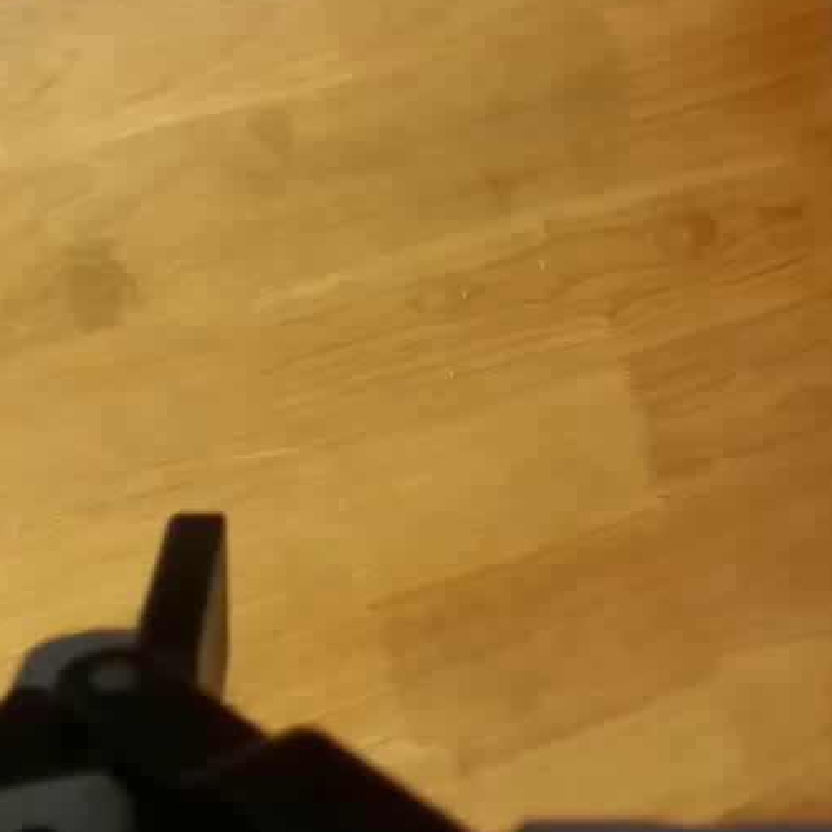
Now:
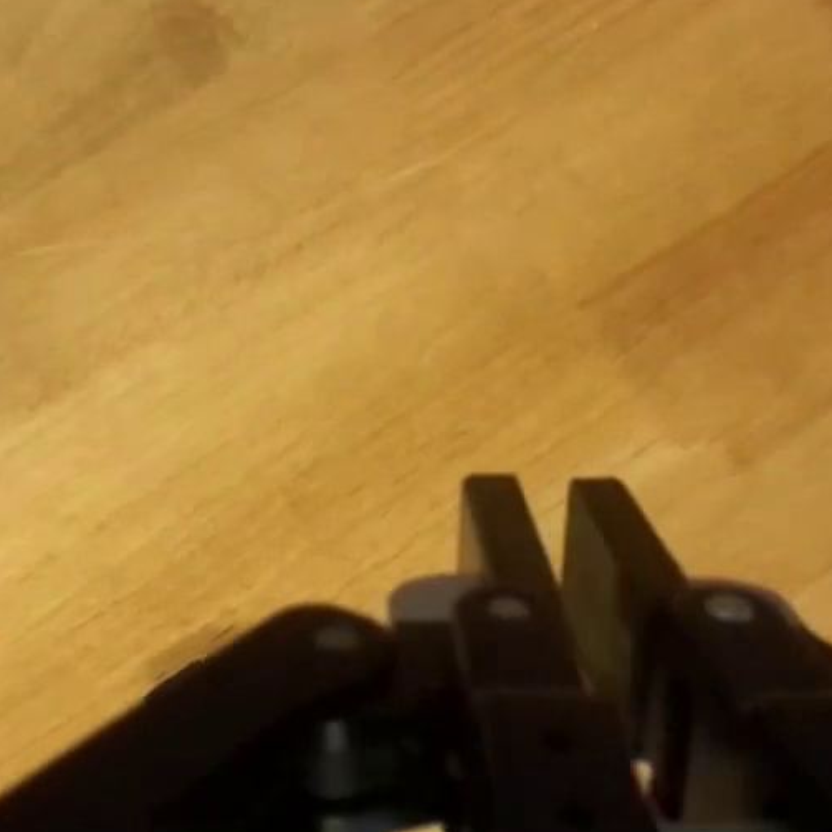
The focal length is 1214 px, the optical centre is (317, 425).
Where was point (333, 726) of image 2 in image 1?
on the gripper
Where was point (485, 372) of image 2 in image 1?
[272, 645]
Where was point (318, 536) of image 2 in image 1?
hidden
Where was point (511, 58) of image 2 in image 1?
[372, 382]
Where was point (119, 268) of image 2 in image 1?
out of view
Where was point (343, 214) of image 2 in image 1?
[188, 478]
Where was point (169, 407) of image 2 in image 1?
out of view
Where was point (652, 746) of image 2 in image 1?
on the gripper
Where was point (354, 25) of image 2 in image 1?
[245, 315]
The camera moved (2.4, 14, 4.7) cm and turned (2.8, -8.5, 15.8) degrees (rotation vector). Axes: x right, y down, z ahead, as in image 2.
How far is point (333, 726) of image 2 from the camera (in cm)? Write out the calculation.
In image 1: it moves with the camera, so can't triangulate
Estimated depth: about 11.4 cm
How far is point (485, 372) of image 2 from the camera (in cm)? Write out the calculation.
In image 1: (272, 645)
Lens distortion: small
With the camera's turn undone = (272, 645) rotated by (-2.8, 8.5, -15.8) degrees = (522, 688)
Parallax in y = 688 - 372 = 316 px
Pixels from centre = 688 - 425 = 263 px
Depth = (focal length * move down - pixels from centre * move ahead) / parallax = (1214 * 14 - 263 * 4.7) / 316 = (16996 - 1236.1) / 316 = 15759.9 / 316 = 49.9 cm
